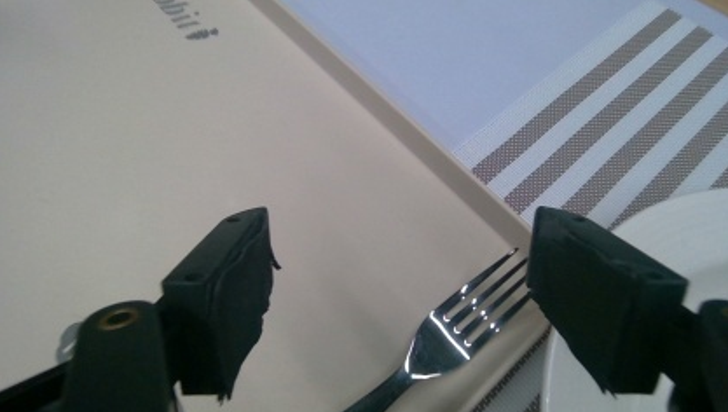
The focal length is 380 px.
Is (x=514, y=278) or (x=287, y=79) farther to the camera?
(x=287, y=79)

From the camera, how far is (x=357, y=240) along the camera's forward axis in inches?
7.31

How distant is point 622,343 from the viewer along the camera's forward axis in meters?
0.069

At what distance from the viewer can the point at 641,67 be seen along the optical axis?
24.4cm

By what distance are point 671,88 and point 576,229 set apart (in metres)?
0.224

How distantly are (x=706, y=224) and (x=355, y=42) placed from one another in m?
0.211

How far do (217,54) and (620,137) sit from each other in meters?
0.249

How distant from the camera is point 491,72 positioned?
0.241m

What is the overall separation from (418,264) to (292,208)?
6.8 centimetres

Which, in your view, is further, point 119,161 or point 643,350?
point 119,161

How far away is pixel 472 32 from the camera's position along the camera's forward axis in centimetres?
25.8

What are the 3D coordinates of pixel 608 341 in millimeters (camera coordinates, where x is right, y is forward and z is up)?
(47, 72, -26)

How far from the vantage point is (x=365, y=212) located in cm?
19.3

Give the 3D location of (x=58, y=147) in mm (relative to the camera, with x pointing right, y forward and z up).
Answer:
(-166, 206, 32)

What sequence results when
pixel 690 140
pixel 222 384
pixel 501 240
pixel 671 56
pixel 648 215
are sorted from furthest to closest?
pixel 671 56 → pixel 690 140 → pixel 501 240 → pixel 648 215 → pixel 222 384

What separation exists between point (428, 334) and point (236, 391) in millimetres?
84

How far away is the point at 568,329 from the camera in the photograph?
0.084 m

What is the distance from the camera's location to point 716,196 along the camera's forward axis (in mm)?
160

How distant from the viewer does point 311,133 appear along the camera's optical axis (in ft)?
0.702

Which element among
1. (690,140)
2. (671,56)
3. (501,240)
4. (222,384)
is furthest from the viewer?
(671,56)

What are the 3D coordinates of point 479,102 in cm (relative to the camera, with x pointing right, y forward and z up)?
(7.0, 23.0, 6.3)

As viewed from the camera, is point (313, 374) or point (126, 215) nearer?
point (313, 374)

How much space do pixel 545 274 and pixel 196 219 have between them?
0.526ft
